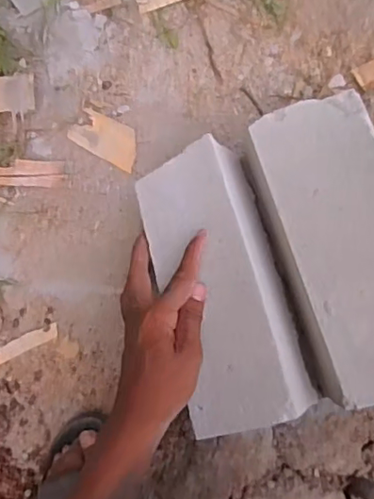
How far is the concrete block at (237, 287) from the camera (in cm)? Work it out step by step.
Endpoints: (173, 157), (261, 429)
Actual size: about 27.4 cm
Size in pixels = sqrt((261 - 173)^2 + (429 - 157)^2) = 286 px
Focal length: about 560 px
Depth = focal length * actual size / size in pixels = 560 * 27.4 / 286 = 53.7 cm
